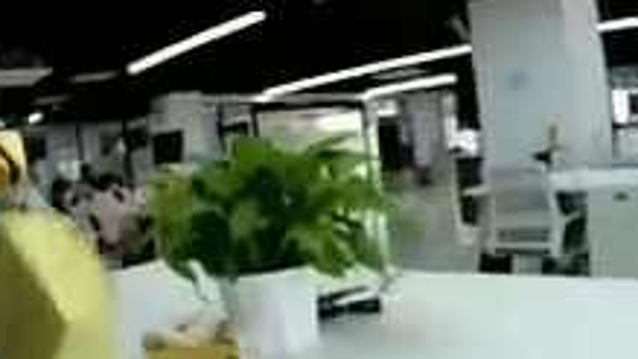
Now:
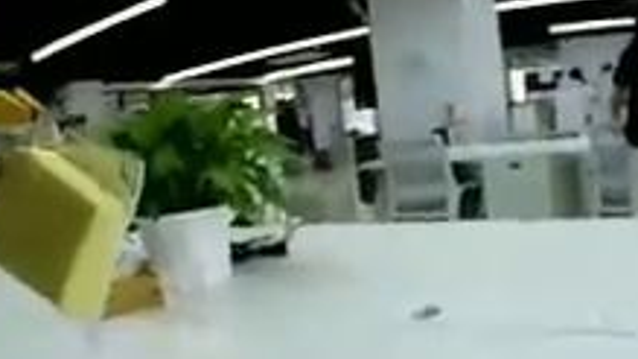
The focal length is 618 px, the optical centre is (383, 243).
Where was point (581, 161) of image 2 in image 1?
out of view
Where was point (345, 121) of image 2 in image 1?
[447, 139]
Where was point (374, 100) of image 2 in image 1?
[477, 121]
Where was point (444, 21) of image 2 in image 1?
[547, 41]
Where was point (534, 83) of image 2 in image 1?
out of view
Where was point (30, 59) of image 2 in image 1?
[127, 71]
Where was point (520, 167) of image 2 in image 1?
[625, 199]
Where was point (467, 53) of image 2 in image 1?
[570, 74]
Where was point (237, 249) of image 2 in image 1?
[325, 304]
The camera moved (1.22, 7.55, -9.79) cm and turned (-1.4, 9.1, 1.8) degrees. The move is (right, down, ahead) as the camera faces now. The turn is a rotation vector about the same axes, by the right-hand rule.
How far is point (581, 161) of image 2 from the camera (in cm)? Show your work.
In image 1: out of view, so can't triangulate
Depth by eye ≈ 332.2 cm
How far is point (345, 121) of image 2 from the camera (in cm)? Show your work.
In image 1: (447, 139)
Lens distortion: small
With the camera's turn undone = (447, 139) rotated by (1.4, -9.1, -1.8) degrees = (345, 123)
Parallax in y = 123 - 121 = 2 px, too small to triangulate
Depth by eye ≈ 590.5 cm
